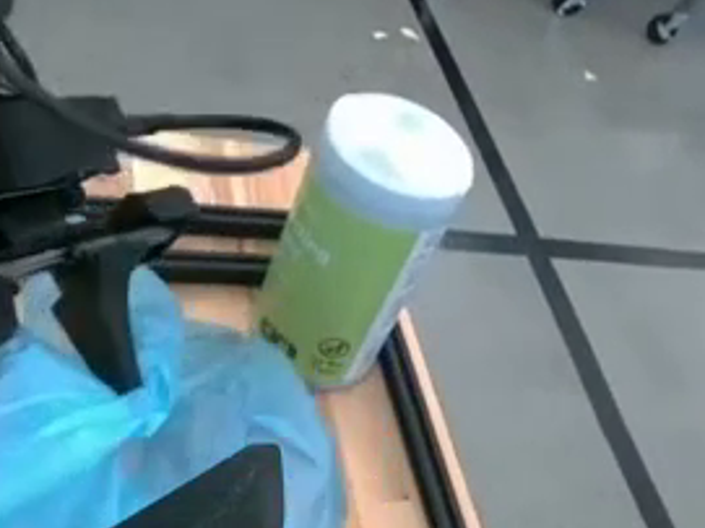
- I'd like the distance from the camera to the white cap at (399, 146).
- Around 22.0 inches.
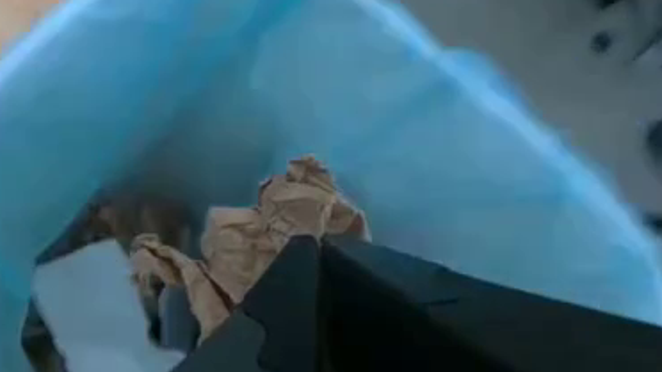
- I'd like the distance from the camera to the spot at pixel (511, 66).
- Around 75.2 inches.
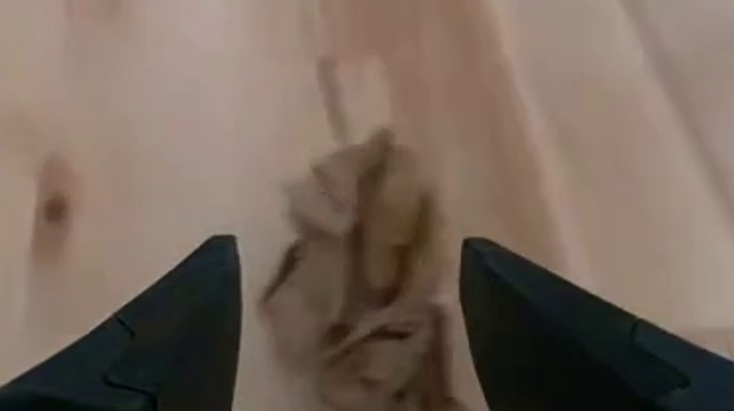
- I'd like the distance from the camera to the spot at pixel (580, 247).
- Around 6.7 inches.
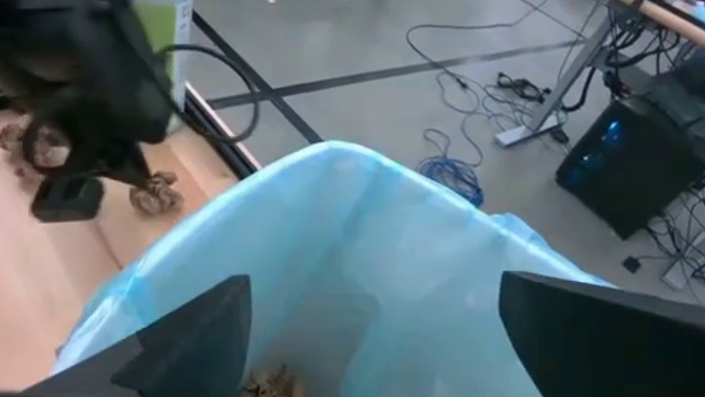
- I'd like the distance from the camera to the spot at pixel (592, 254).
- Around 81.0 inches.
